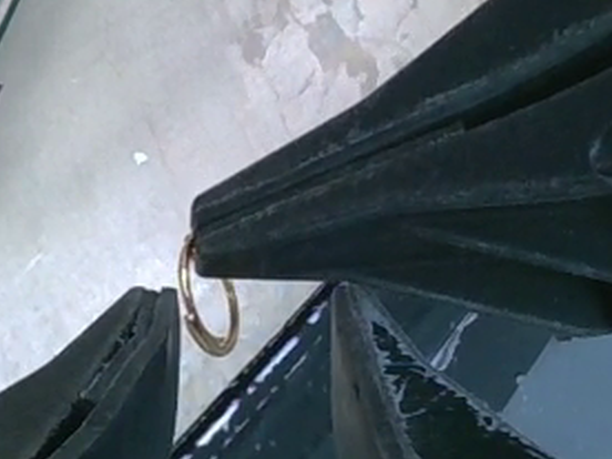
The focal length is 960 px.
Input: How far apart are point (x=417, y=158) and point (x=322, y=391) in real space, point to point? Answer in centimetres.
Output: 29.0 cm.
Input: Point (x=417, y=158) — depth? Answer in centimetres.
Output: 14.6 cm.
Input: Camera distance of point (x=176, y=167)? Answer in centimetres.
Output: 39.3 cm.
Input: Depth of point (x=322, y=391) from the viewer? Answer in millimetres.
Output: 424 mm.
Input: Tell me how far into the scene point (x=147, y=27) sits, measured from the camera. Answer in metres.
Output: 0.390 m.
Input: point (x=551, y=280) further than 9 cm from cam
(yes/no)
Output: Yes.
